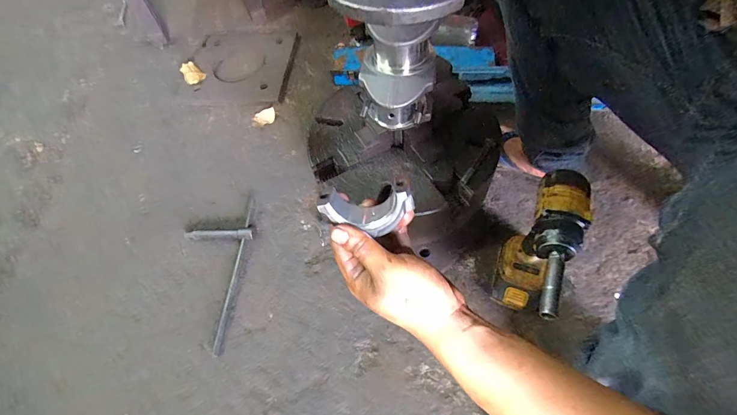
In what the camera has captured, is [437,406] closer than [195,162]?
Yes

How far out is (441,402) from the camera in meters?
0.561

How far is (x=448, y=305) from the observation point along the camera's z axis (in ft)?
0.930

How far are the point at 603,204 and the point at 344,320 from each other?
0.563 m

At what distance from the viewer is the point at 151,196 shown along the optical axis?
0.816 metres

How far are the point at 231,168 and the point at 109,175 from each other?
0.304 m

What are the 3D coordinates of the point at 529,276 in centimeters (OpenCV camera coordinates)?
(26.3, 11.2, 58.3)

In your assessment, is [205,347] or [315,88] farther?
[315,88]

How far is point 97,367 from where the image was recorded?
637 mm

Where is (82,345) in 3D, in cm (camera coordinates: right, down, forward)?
(-53.3, 25.7, 66.4)

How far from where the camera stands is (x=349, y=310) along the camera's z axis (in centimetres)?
65.1

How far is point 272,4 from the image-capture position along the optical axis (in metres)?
1.262

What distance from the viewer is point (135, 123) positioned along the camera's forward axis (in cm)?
92.6

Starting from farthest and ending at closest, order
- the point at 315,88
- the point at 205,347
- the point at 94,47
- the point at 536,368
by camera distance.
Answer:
the point at 94,47 > the point at 315,88 > the point at 205,347 > the point at 536,368

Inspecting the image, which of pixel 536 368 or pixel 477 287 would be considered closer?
pixel 536 368

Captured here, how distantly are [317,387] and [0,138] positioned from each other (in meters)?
1.098

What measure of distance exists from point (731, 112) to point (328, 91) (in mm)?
847

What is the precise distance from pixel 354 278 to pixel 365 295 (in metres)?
0.019

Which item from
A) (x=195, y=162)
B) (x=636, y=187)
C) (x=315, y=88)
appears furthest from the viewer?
(x=315, y=88)

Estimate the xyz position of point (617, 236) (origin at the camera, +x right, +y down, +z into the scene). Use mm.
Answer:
(473, 55, 679)

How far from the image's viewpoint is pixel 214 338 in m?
0.639

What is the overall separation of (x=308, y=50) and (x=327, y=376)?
34.47 inches

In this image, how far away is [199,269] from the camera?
0.722m
